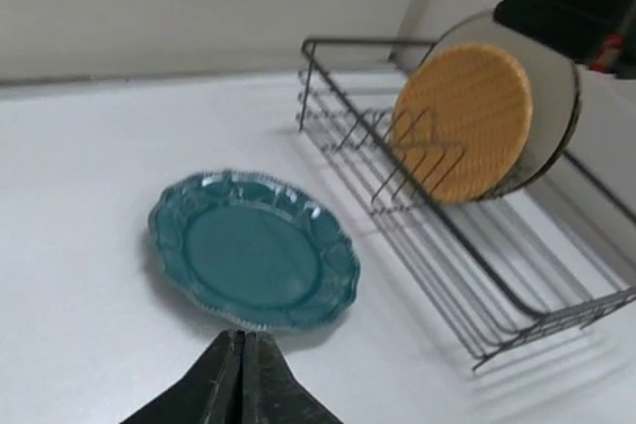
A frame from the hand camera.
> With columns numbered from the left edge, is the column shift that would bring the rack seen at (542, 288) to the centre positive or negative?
Negative.
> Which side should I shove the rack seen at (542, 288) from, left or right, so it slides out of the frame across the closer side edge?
Left.
